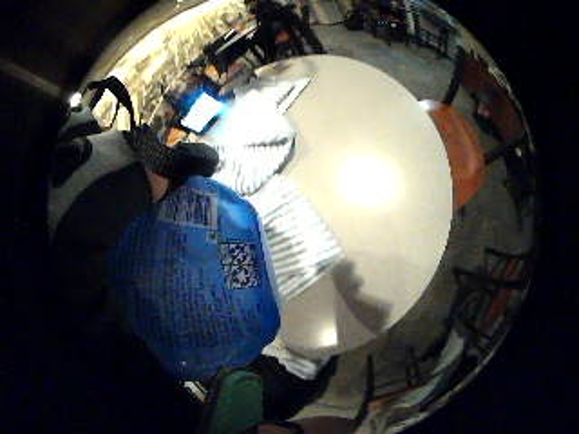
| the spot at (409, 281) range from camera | 0.12 m |
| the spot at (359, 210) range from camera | 0.16 m |
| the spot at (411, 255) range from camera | 0.13 m |
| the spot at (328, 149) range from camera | 0.18 m |
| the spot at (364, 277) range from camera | 0.15 m |
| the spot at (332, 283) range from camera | 0.16 m |
